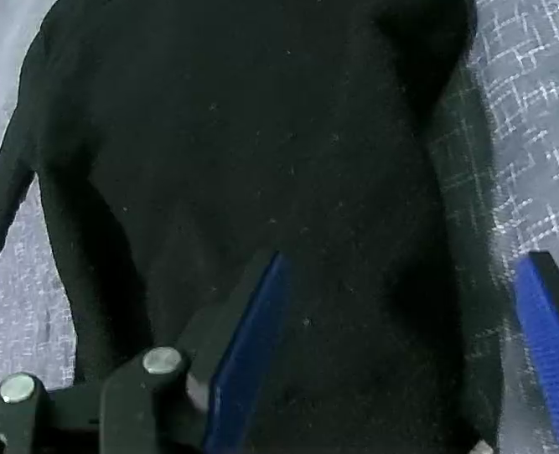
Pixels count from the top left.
- depth reading for the surface at (543,418): 0.138 m
- the surface at (497,62) minus the surface at (499,441) depth: 0.029 m
- the surface at (518,59) depth estimate: 0.170 m
- depth gap the surface at (7,301) vs the surface at (235,191): 0.276 m
- the surface at (222,432) z distance from camera: 0.080 m
